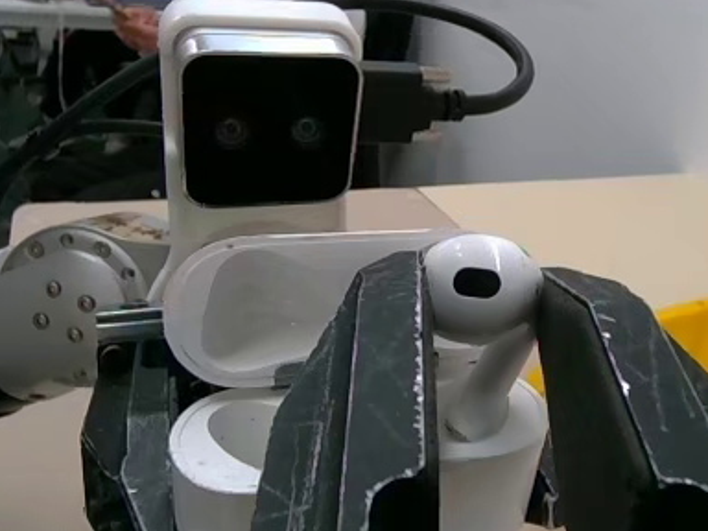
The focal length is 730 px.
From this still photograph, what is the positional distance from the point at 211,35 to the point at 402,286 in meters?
0.097

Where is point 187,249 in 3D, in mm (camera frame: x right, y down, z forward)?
(-38, -4, 174)

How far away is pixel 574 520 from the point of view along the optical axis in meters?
0.075

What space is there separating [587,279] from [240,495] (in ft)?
0.185

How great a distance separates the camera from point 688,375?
67 mm

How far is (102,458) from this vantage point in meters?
0.128

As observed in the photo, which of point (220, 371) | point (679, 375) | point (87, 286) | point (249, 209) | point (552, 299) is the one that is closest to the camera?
point (679, 375)

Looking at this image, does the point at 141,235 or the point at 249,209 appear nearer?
the point at 249,209

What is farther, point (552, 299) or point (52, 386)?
point (52, 386)

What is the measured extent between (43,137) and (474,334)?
0.602 ft

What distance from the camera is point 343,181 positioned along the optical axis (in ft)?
0.579

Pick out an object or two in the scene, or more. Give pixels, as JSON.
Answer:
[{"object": "open case", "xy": [247, 482]}]

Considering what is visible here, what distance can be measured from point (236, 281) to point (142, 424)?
0.031m

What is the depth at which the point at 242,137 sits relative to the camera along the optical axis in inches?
6.43

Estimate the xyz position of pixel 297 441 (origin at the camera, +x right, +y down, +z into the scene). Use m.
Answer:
(-0.005, 0.015, 0.064)

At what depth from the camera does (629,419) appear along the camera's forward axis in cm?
6.3

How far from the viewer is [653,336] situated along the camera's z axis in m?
0.072

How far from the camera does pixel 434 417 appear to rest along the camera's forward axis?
64 mm
